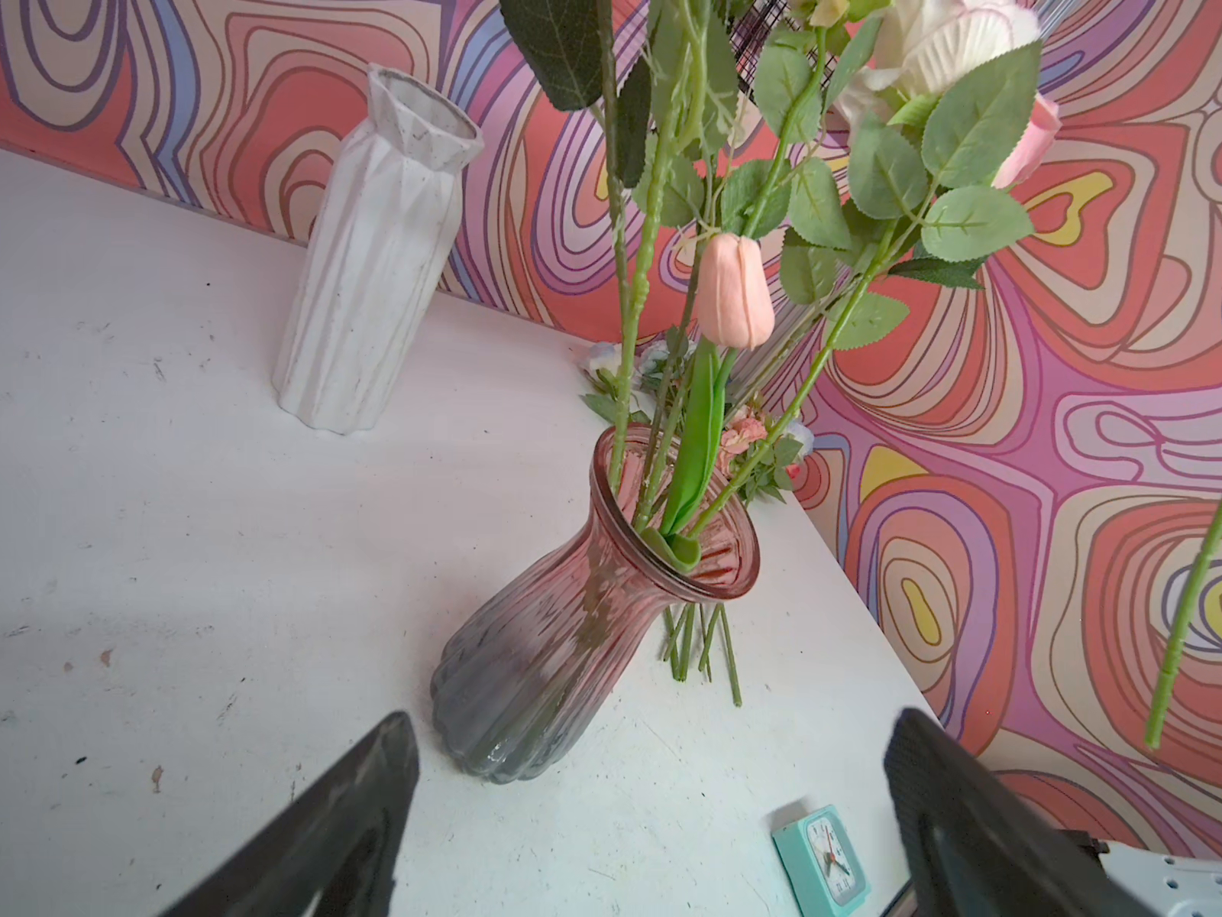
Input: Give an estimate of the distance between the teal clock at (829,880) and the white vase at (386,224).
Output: I get 53.9 centimetres.
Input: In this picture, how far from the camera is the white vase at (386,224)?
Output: About 32.1 centimetres.
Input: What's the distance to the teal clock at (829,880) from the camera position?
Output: I'd estimate 39.3 centimetres.
